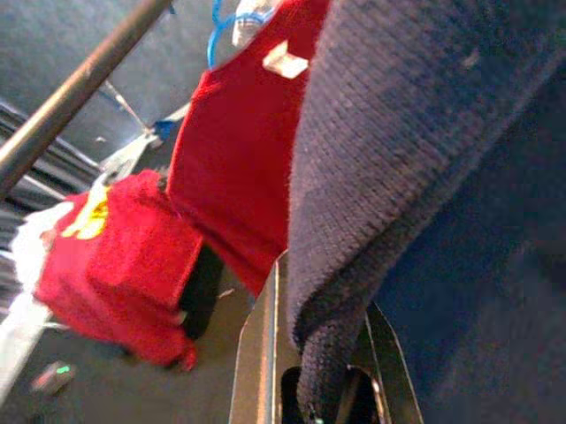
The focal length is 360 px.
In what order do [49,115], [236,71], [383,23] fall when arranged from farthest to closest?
[236,71]
[49,115]
[383,23]

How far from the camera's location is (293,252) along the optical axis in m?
0.067

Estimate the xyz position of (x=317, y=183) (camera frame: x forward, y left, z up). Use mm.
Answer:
(61, -6, 5)

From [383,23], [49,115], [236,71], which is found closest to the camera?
[383,23]

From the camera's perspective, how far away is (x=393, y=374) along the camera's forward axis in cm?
6.3

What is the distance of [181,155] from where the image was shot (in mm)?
426

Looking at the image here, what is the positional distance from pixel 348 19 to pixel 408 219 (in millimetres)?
33

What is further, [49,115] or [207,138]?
[207,138]

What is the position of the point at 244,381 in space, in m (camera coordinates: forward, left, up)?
(0.062, 0.007, -0.029)

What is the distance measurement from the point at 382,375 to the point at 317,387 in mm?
12

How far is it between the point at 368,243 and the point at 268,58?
1.287ft

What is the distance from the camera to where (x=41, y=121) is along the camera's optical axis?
268 millimetres

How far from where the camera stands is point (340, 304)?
0.059m

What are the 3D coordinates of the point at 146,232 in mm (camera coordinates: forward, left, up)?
(956, 368, -58)

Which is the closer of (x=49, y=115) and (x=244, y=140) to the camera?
(x=49, y=115)

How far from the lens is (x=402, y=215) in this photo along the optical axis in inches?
2.22

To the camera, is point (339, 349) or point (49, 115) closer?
point (339, 349)

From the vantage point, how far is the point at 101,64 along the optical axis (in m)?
0.304

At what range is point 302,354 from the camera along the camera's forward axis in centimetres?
6.3

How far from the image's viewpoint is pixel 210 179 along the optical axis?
17.44 inches
